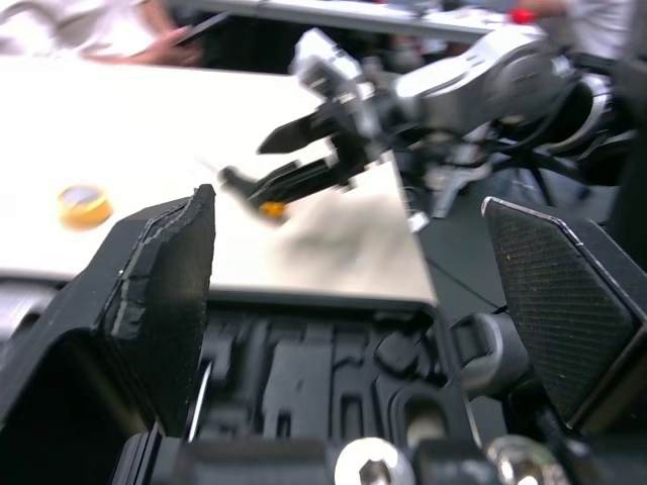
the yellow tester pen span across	4.3 cm.
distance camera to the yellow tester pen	34.6 cm.
